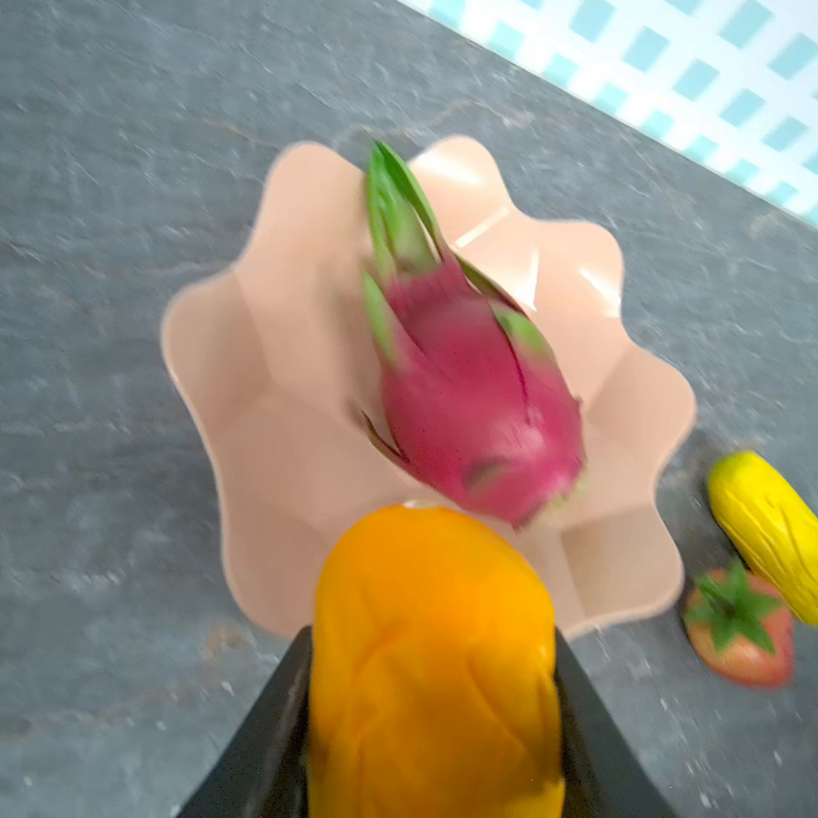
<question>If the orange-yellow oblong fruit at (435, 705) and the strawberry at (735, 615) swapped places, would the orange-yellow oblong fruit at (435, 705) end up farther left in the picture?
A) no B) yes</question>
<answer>A</answer>
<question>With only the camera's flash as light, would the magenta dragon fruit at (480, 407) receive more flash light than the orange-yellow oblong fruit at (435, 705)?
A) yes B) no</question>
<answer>B</answer>
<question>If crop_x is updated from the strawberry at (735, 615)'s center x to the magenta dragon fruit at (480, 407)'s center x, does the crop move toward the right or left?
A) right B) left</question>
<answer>B</answer>
